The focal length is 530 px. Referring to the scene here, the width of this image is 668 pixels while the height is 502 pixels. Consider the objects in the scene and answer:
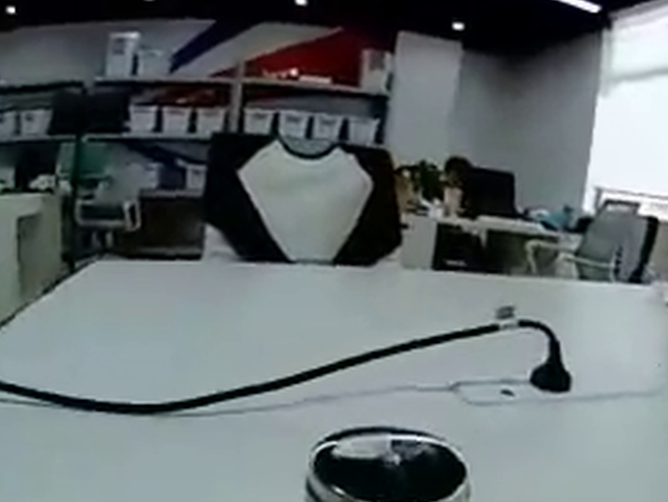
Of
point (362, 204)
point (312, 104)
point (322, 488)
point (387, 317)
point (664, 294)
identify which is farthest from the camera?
point (312, 104)

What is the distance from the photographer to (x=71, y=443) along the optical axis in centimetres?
28.2

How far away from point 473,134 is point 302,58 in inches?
76.25

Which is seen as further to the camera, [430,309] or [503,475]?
[430,309]

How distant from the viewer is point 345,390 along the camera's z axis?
15.52 inches

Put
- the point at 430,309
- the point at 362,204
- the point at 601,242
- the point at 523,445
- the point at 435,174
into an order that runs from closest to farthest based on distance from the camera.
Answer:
the point at 523,445 → the point at 430,309 → the point at 362,204 → the point at 601,242 → the point at 435,174

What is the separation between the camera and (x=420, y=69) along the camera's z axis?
5014mm

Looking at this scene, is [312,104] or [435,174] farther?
[312,104]

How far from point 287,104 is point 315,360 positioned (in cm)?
468.2

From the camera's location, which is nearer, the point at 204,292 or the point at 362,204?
the point at 204,292

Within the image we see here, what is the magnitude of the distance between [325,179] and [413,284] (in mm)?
434

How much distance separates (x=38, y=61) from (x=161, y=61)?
1.344m

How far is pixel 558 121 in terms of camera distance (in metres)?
4.415

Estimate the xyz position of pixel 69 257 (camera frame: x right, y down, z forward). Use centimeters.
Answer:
(-202.9, -2.4, 366.6)

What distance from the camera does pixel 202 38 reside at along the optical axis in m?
4.935

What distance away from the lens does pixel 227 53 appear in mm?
4957

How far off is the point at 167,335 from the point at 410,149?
4718mm

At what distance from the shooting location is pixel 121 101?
3.382 meters

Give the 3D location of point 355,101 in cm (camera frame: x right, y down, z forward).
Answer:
(16.6, -143.8, 494.1)

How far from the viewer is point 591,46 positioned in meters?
3.929

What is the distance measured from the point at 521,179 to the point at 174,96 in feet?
11.530

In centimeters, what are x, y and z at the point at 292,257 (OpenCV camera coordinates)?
(-8.8, 1.2, 111.9)

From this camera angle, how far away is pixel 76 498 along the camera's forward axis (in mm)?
228
